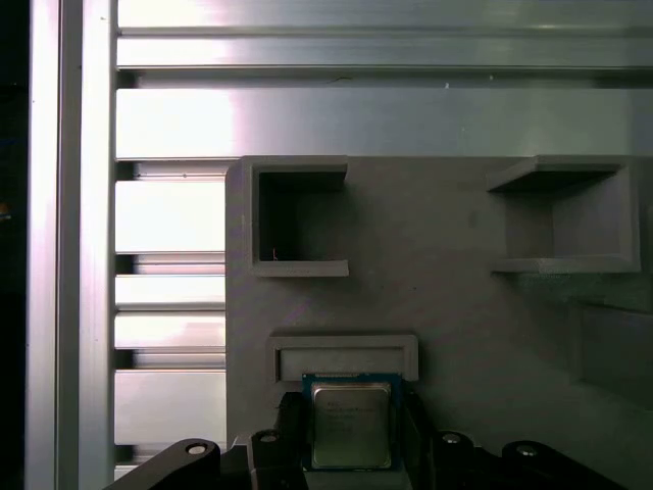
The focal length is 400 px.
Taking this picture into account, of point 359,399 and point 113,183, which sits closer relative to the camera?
point 359,399

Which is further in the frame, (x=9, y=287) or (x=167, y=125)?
(x=9, y=287)

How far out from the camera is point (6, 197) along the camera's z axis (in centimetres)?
101.9

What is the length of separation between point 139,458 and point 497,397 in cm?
15.2

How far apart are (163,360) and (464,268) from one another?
13.2 centimetres

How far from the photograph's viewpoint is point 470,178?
0.546 feet

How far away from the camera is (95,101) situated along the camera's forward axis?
0.563 ft

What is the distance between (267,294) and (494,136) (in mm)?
117

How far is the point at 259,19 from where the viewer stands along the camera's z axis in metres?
0.174

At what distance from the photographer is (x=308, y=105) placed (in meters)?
0.172

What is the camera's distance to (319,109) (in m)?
0.172

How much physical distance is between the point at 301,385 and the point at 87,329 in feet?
0.309

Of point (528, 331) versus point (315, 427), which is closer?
point (315, 427)

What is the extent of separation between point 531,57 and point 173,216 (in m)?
0.170

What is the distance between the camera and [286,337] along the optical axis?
154 millimetres

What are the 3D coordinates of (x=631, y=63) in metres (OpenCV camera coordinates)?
(0.134, -0.082, 0.176)

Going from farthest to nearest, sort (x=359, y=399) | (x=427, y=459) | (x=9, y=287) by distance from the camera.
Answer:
(x=9, y=287), (x=359, y=399), (x=427, y=459)

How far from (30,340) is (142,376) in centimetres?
4.9

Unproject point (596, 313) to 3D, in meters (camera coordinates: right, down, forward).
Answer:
(0.104, 0.025, 0.154)

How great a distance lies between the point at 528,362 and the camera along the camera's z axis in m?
0.165

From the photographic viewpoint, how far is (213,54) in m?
0.173

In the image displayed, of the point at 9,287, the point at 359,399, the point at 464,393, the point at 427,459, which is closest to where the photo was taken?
the point at 427,459

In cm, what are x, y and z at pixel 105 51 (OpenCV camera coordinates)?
(-9.6, -8.6, 17.2)
